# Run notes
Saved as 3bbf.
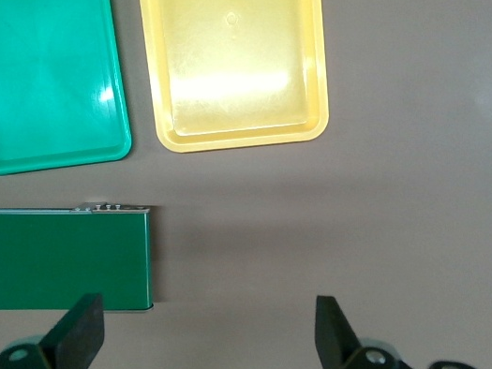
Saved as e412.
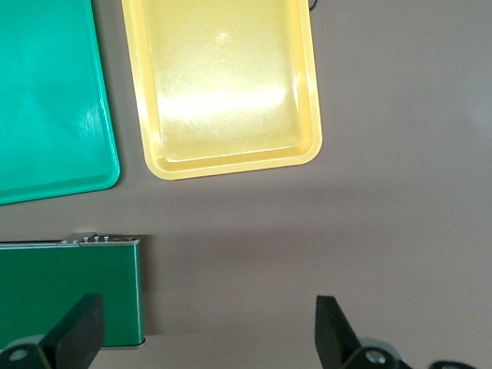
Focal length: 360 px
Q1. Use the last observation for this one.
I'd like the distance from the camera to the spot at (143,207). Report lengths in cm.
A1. 56.7 cm

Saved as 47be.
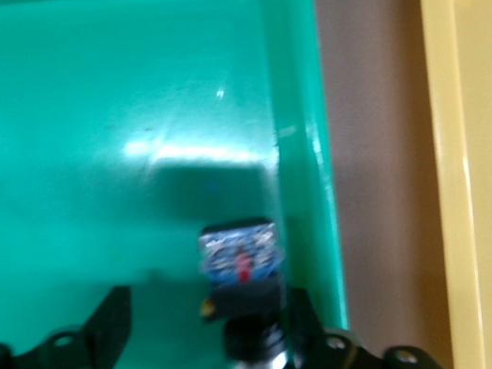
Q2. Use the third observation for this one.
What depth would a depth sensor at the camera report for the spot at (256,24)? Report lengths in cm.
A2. 18.5 cm

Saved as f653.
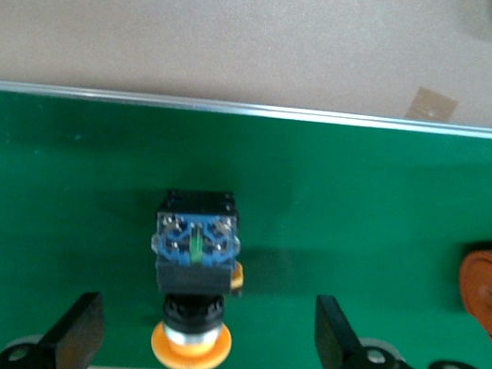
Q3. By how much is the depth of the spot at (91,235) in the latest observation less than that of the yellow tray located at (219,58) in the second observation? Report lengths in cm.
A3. 36.2 cm

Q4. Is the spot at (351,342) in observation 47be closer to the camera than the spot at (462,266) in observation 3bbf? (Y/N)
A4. Y

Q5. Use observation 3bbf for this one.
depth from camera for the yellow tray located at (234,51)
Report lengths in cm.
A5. 55.5 cm

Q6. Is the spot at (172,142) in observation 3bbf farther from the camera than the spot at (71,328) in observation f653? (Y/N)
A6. Y

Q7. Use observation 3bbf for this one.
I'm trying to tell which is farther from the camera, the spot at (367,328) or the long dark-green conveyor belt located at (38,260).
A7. the spot at (367,328)

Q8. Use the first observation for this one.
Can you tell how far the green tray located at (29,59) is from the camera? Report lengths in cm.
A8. 54.7 cm

